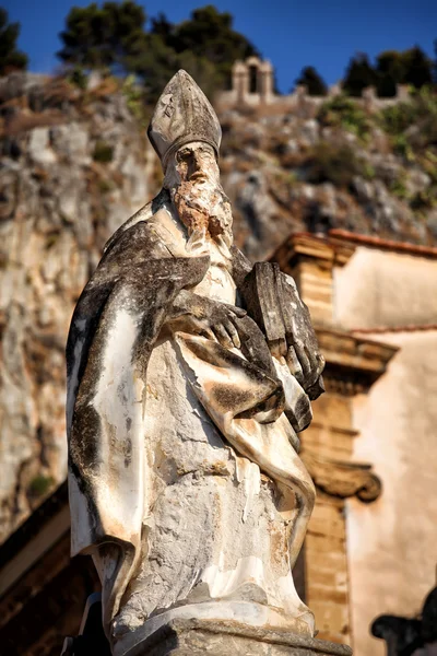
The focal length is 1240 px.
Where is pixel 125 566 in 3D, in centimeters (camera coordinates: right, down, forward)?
(-27, 69, 359)

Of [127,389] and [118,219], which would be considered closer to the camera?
[127,389]

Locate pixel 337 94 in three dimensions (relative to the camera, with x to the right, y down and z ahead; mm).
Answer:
(6755, -13293, 70625)

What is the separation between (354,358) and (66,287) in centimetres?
3495

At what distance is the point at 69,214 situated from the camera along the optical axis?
48.2 meters

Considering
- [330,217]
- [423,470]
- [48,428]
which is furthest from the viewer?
[330,217]

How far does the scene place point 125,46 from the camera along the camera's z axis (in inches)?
2933

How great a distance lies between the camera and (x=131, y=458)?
145 inches

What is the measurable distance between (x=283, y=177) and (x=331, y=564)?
45832 millimetres

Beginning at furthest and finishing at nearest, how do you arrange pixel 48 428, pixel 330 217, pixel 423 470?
pixel 330 217
pixel 48 428
pixel 423 470

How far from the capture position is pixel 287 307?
4.13 metres

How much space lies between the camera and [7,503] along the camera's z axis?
133 feet

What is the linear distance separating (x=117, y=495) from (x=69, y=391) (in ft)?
1.33

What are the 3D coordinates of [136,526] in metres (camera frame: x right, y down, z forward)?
(-0.24, 0.58, 3.60)

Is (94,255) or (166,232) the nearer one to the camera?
(166,232)

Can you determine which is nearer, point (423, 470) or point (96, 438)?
point (96, 438)

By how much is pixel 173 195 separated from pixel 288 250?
8.40 meters

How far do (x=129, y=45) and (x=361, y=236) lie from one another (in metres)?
63.2

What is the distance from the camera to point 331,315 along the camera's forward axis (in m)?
12.8

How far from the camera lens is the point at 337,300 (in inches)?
511

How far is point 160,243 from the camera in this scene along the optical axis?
416 centimetres

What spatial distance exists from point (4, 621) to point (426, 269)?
6.05 m

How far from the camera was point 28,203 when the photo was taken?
48531 millimetres
